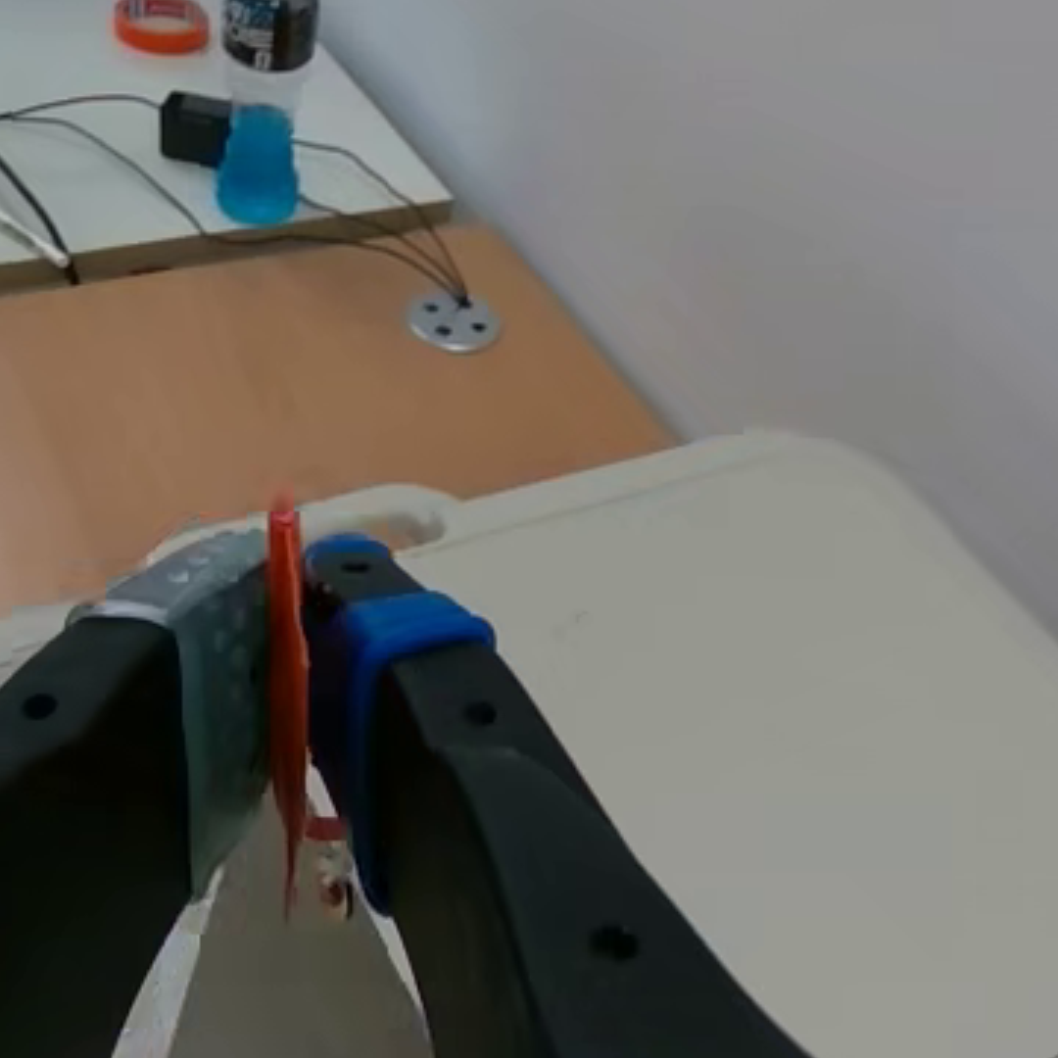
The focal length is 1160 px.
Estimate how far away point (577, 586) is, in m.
0.45
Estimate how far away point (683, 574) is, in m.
0.47
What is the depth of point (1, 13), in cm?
110.2
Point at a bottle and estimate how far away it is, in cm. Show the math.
Pixel: (274, 1)
Edge pixels: (227, 69), (303, 77)
Span in the image = √((303 - 227)² + (77 - 69)²) = 76 px
Real span ≈ 5.7 cm
Depth = focal length × real span / span in the image = 1160 × 5.7 / 76 = 87.0 cm
